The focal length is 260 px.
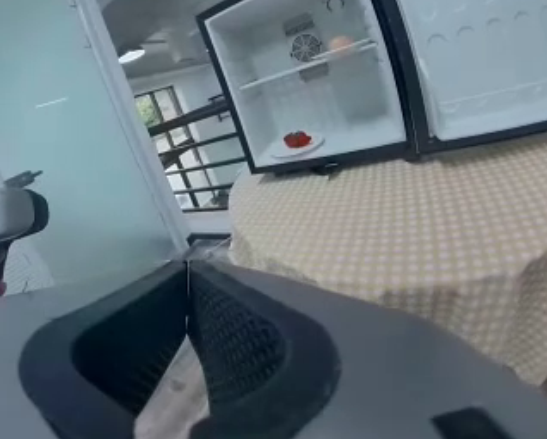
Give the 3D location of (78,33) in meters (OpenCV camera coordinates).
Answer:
(-1.258, -1.197, 1.090)

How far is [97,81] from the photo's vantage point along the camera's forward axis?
1285 millimetres

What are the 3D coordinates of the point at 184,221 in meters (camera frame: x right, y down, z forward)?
(-0.679, 0.034, 1.996)

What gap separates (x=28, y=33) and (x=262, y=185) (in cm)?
165.1

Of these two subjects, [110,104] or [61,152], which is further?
[110,104]

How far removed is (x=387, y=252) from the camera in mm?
409

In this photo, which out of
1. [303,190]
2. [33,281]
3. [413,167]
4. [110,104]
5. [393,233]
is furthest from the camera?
[110,104]

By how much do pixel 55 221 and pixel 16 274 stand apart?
14.50 inches

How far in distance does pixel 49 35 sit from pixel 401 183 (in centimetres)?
193.0

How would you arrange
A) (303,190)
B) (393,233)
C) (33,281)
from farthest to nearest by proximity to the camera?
(33,281) > (303,190) > (393,233)

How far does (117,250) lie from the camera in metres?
1.545

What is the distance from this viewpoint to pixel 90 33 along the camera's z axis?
115.8 centimetres

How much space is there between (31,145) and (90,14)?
3.519 feet

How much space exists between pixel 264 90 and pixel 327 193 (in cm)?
41.6

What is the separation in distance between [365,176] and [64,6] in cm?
203.2

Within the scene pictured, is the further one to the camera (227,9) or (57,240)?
(57,240)

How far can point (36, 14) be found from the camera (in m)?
0.804

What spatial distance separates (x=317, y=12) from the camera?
1.979 ft

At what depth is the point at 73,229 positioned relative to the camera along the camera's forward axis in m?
1.254

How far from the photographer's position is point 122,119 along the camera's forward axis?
148.6 cm

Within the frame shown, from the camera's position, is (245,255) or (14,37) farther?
(14,37)

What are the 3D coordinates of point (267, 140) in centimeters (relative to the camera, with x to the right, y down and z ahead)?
(-1.1, -23.4, 77.2)

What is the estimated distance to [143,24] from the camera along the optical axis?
287.4 centimetres
